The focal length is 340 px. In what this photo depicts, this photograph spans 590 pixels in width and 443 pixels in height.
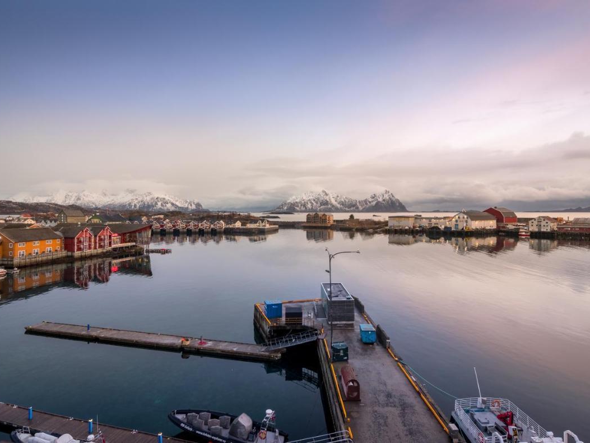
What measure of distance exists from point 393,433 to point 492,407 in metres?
7.48

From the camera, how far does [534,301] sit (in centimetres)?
4370

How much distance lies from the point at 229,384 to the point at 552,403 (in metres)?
21.6

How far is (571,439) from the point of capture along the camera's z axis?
17095 mm

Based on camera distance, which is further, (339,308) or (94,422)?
(339,308)

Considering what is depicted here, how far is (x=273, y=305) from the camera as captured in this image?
33642 millimetres

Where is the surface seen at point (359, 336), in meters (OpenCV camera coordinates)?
(5.34, 9.42, 27.65)

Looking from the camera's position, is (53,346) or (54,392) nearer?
(54,392)

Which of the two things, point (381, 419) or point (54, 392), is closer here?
point (381, 419)

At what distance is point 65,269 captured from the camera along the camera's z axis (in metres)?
67.2

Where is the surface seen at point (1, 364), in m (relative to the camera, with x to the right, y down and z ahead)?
(-23.09, 11.33, 27.59)

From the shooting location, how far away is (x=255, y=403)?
22.5m

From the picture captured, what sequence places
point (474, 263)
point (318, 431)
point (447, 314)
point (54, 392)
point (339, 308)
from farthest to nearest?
1. point (474, 263)
2. point (447, 314)
3. point (339, 308)
4. point (54, 392)
5. point (318, 431)

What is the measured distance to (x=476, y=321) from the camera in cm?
3639

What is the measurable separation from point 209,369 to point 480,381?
20.3 m

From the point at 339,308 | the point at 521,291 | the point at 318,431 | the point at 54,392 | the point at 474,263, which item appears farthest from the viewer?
the point at 474,263

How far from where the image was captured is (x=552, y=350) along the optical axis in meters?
28.9

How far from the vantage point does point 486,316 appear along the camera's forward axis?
37.8 meters

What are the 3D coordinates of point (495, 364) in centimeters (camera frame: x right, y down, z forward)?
(1607, 1145, 2665)

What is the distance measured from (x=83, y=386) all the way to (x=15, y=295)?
3368cm

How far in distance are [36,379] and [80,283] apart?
34750mm

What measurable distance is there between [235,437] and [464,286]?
150 feet

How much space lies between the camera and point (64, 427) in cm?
1811
